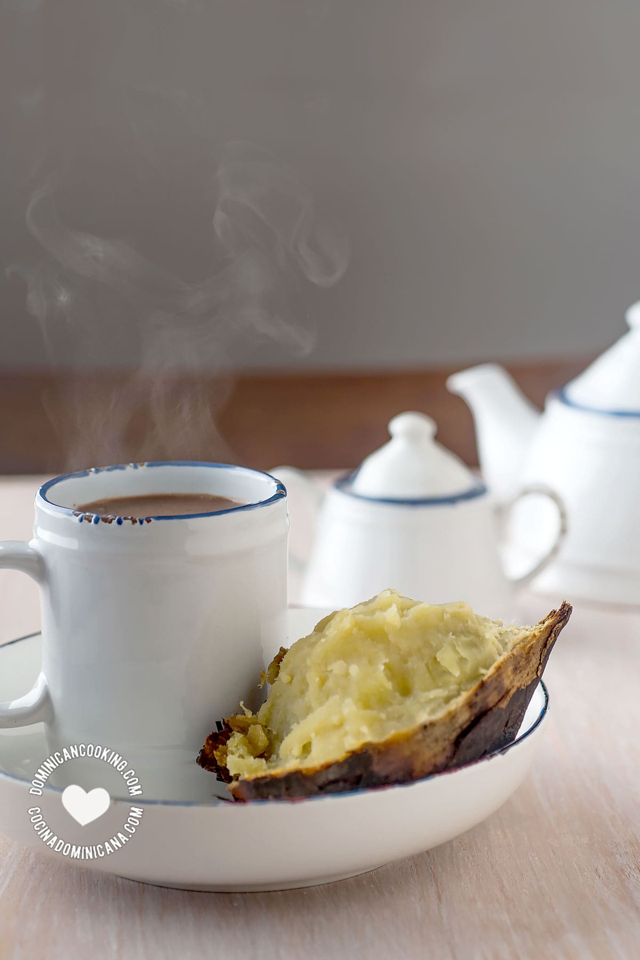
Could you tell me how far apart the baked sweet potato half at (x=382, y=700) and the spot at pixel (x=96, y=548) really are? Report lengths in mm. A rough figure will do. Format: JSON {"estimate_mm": 102}
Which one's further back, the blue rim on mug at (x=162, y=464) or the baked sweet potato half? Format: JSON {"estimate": "blue rim on mug"}
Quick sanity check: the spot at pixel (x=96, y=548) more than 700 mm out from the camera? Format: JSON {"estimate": false}
